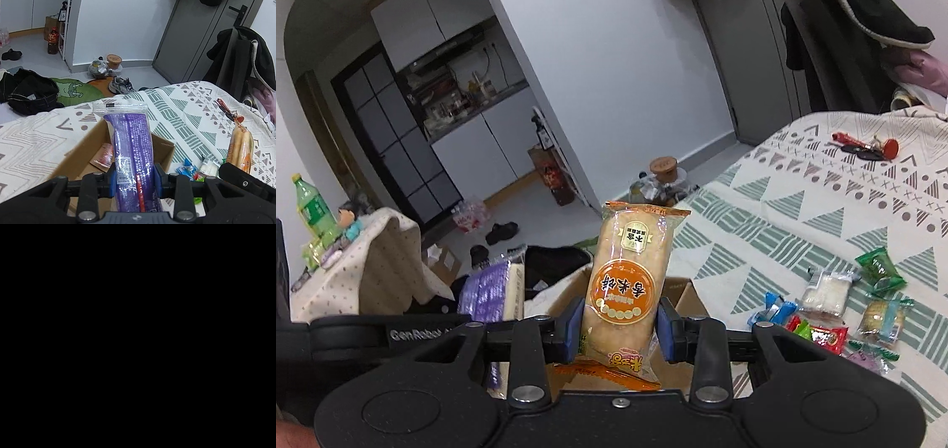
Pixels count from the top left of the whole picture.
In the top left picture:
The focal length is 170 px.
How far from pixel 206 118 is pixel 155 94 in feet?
0.694

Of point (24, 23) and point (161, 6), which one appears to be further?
point (24, 23)

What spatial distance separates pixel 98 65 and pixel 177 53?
79.2 cm

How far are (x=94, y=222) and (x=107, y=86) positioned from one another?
131.1 cm

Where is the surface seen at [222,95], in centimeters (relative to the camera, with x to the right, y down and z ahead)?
(41.4, -8.5, 74.5)

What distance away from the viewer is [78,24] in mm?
1107

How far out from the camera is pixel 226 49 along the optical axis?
2.787 feet

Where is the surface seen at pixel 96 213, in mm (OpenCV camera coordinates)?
(-17, 41, 58)

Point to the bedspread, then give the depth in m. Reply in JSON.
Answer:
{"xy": [183, 112], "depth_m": 0.578}

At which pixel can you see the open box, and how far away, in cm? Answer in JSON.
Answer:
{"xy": [84, 154], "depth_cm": 30.0}

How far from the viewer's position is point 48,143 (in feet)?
1.125

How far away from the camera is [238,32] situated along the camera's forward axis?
2.537ft

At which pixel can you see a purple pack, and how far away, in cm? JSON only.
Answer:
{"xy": [133, 154], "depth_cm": 13.5}

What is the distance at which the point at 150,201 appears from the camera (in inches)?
4.56

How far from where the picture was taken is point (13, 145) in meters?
0.305

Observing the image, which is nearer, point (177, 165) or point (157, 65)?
point (177, 165)

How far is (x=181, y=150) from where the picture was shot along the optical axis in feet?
1.461

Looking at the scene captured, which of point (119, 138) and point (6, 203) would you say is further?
point (119, 138)

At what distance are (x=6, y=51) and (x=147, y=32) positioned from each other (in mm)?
1577

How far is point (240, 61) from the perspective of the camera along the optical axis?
726 mm
